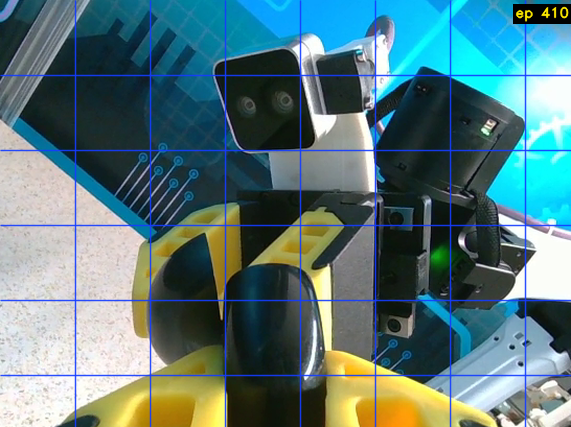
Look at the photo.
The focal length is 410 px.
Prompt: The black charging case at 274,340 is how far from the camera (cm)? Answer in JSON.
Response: {"value_cm": 7.1}

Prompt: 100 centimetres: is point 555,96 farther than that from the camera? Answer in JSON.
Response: {"value": false}

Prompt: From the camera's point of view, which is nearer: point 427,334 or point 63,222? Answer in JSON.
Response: {"value": "point 63,222"}

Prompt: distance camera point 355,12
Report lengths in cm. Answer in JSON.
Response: {"value_cm": 66.6}

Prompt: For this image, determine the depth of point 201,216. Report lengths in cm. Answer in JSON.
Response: {"value_cm": 16.7}

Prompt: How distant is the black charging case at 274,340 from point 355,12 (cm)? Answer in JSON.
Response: {"value_cm": 69.8}

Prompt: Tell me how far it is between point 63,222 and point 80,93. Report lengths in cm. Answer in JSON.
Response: {"value_cm": 28.1}

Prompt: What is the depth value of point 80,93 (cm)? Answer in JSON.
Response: {"value_cm": 73.2}

